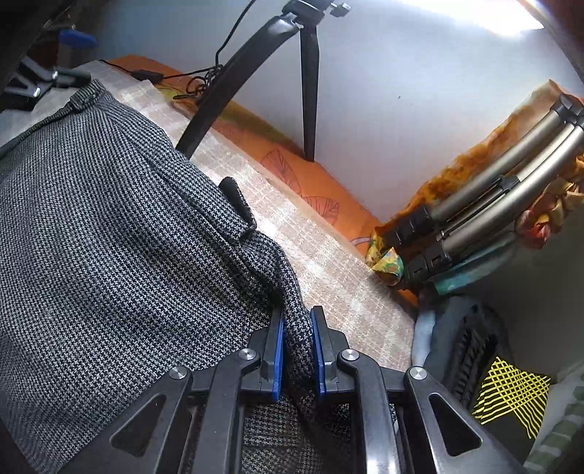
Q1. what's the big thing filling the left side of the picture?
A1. it's a piece of dark grey, knit-looking fabric, maybe a garment.

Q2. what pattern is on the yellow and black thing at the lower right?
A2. black and yellow stripes

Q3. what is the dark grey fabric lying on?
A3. a light beige, woven-looking surface

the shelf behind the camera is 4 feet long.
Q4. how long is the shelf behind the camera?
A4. the shelf behind the camera is 4 feet long.

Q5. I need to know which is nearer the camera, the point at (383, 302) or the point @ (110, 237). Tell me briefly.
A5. Closer: the point @ (110, 237)

